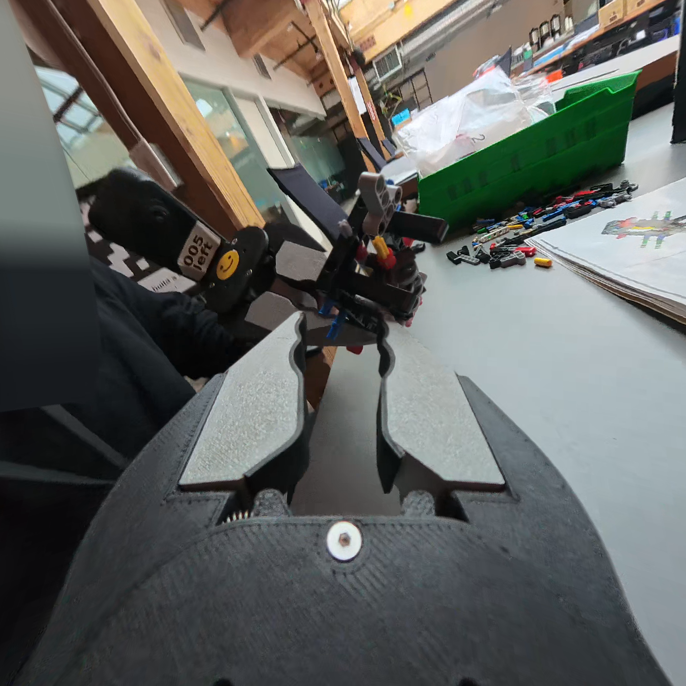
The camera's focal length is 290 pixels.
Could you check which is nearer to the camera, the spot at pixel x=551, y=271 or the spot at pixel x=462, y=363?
spot at pixel x=462, y=363
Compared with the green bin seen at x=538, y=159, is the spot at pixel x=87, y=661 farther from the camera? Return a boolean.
False
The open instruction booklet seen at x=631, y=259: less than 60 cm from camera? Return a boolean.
True
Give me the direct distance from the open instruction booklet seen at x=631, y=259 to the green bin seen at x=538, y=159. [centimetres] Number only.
27.4
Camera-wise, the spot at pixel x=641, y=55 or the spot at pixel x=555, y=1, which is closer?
spot at pixel x=641, y=55
